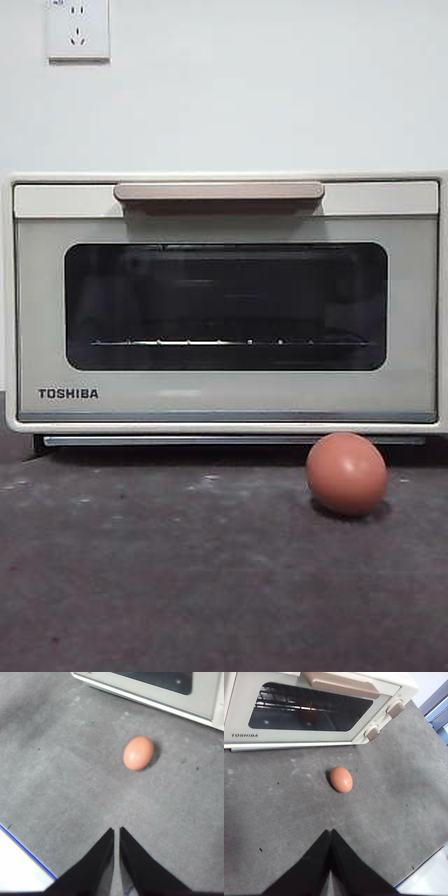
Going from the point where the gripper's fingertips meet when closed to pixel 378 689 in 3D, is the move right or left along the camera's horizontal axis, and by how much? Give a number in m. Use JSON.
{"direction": "right", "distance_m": 0.075}

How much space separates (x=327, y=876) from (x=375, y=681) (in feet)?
1.087

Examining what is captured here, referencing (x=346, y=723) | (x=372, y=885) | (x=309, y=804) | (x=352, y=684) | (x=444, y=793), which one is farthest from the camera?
(x=444, y=793)

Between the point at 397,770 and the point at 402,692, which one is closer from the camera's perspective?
the point at 402,692

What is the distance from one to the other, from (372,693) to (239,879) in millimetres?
326

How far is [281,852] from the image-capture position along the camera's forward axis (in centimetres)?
32.4

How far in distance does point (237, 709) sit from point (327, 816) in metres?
0.234

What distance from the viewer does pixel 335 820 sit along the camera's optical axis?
0.412 meters

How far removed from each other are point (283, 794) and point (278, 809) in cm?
3.2

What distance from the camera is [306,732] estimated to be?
40.0 centimetres

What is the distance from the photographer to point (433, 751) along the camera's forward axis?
0.848 m

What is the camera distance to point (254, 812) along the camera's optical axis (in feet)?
1.091

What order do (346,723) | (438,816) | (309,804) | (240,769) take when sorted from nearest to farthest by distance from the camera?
(240,769), (309,804), (346,723), (438,816)

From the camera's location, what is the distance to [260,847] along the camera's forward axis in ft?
1.019

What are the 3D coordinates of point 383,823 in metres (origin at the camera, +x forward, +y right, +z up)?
(0.481, 0.107, -0.088)

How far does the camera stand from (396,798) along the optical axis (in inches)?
21.89

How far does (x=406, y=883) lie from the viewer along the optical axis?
0.426 m

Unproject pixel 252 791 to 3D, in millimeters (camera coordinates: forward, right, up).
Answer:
(348, -138, -14)

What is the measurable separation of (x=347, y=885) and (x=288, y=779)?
34.8cm

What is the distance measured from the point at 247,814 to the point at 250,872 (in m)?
0.084

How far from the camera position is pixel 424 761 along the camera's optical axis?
75.7 centimetres

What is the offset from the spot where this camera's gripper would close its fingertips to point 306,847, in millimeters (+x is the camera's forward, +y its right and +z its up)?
(228, -46, -75)

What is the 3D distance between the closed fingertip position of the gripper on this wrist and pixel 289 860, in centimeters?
23.0

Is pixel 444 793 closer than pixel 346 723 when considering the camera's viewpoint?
No

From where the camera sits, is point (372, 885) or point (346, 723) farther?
point (346, 723)

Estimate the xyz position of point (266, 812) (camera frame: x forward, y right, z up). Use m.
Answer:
(0.343, -0.113, -0.047)

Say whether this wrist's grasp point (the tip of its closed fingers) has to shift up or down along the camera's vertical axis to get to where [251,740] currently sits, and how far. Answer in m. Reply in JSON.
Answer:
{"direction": "up", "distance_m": 0.102}
